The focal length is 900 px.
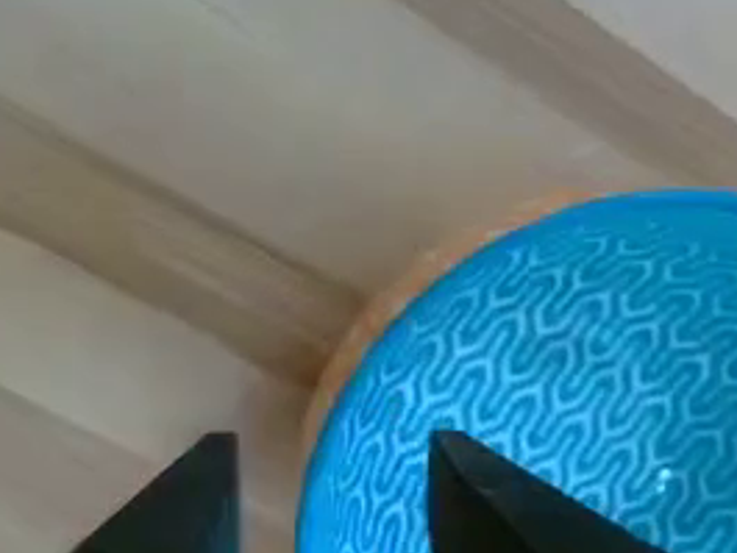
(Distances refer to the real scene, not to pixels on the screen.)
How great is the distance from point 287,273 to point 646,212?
8.2cm

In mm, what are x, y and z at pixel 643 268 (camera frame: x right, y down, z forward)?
(45, -1, 157)

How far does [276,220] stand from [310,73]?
0.032 meters

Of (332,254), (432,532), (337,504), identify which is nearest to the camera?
(432,532)

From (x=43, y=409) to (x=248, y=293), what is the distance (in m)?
0.054

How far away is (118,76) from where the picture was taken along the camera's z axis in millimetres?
188

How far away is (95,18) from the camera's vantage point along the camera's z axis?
185 mm

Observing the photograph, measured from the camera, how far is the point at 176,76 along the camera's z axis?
0.189m

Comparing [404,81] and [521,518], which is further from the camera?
[404,81]

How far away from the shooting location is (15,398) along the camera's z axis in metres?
0.197

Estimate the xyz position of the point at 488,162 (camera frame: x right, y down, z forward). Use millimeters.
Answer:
(25, -24, 202)

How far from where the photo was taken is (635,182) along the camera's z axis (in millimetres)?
207

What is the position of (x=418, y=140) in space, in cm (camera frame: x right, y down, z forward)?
(1.0, -2.9, 19.9)

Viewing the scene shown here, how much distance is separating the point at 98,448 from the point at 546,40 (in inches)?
5.25

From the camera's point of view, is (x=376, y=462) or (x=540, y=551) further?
(x=376, y=462)

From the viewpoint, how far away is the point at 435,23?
0.639ft

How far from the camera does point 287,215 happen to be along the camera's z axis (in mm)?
198

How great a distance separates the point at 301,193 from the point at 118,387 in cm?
6.0

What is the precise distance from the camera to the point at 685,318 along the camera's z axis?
0.542ft

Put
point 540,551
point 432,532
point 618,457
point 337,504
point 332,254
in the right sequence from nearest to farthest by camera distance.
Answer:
1. point 540,551
2. point 432,532
3. point 337,504
4. point 618,457
5. point 332,254

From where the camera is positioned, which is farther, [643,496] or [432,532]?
[643,496]

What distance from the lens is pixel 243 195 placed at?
0.196m

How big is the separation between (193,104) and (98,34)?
24mm
